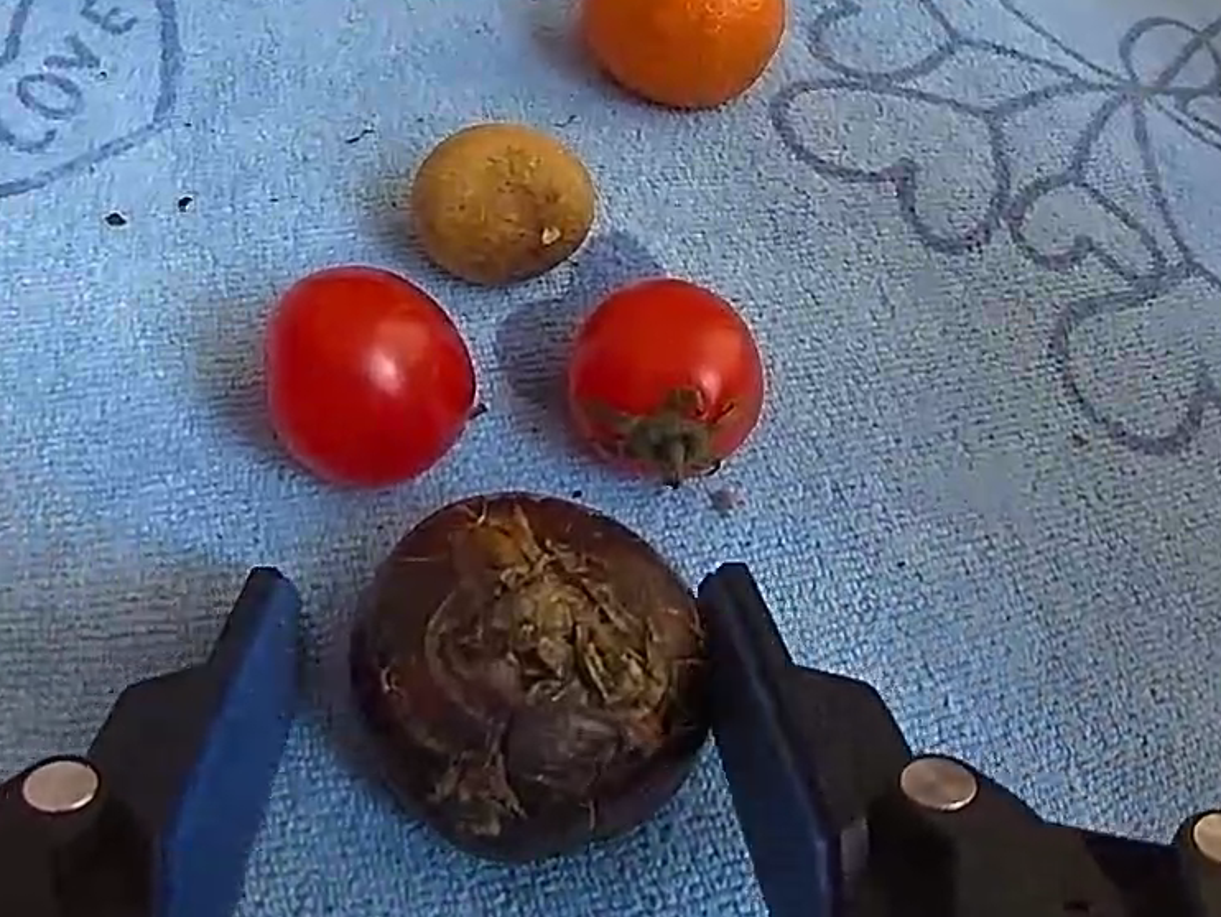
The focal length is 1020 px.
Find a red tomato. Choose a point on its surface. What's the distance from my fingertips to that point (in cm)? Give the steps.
Where the fingertips would meet: pixel (497, 594), depth ≈ 13.1 cm
Red tomato: pixel (366, 369), depth ≈ 12.5 cm
Ahead = object depth - fingertip depth = 12.5 - 13.1 = -0.6 cm
Right of the fingertips ≈ -1.6 cm
Down from the fingertips ≈ -3.0 cm
Straight-line distance = √(ahead² + right² + down²) = √((-0.6)² + (-1.6)² + (-3.0)²) = 3.5 cm
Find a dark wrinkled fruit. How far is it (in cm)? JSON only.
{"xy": [530, 674], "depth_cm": 10.1}
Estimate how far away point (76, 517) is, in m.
0.132
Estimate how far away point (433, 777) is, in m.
0.099
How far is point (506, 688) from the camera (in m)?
0.100
